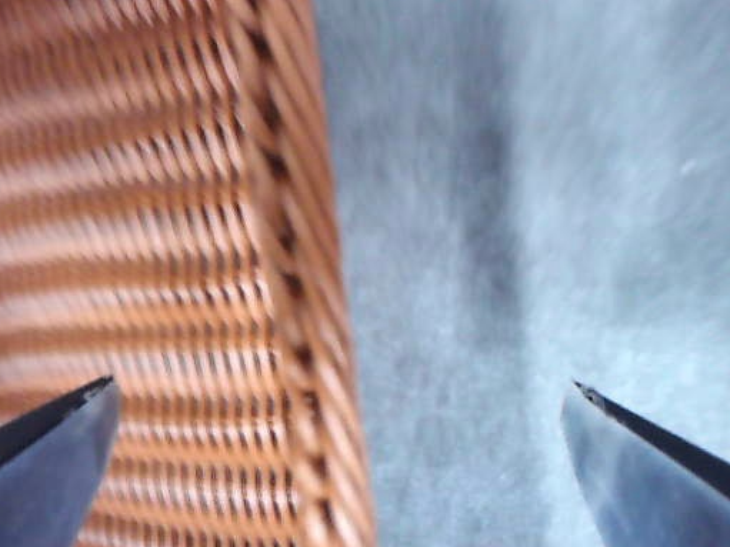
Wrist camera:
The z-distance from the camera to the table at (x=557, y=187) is 157 mm.
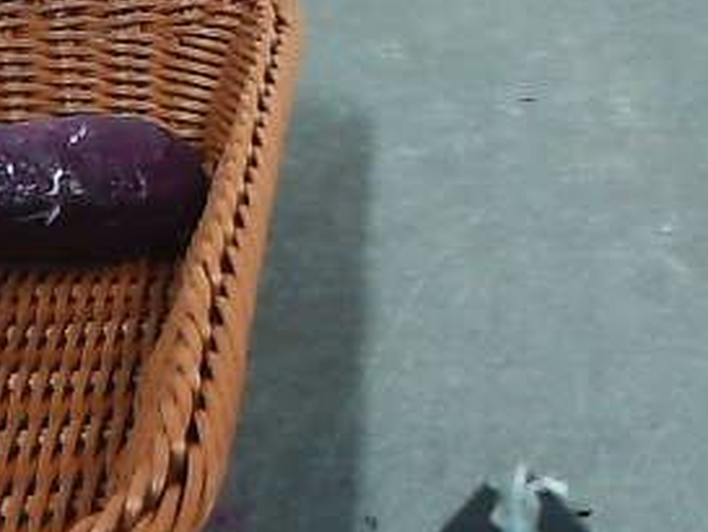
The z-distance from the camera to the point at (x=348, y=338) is 351 mm.
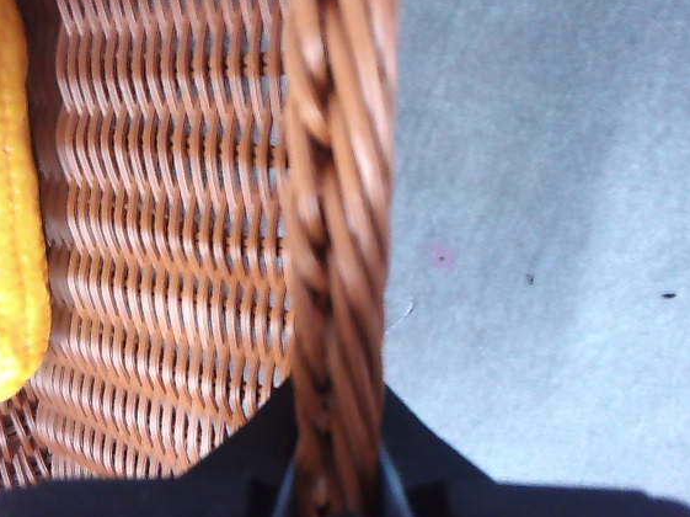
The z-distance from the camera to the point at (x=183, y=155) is 175 mm.
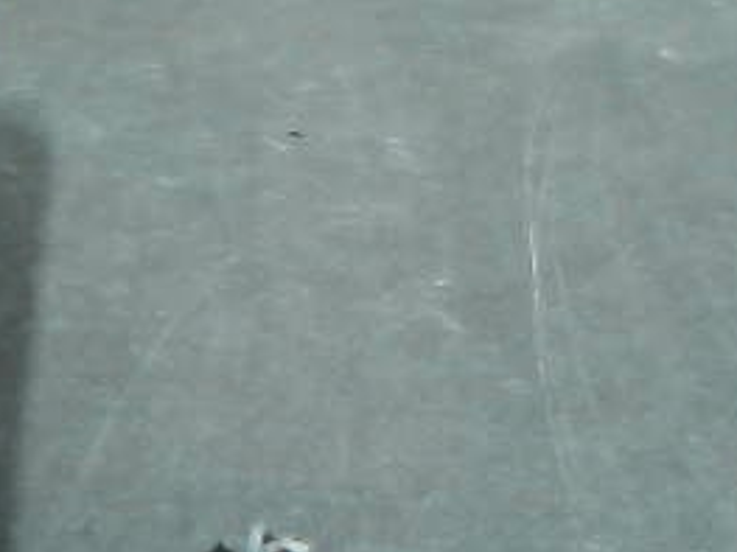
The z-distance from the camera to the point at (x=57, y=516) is 293 mm.
